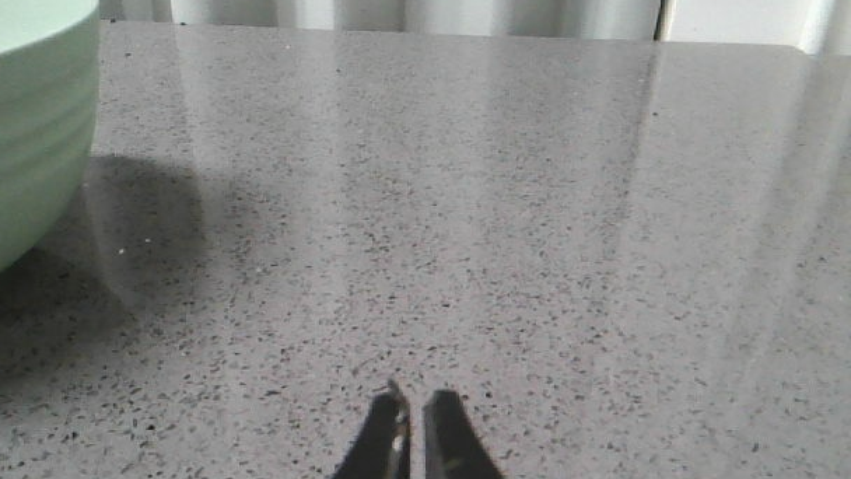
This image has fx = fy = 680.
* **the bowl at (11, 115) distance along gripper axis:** 0.094 m.
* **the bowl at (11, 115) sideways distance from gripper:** Left: 0.108 m.
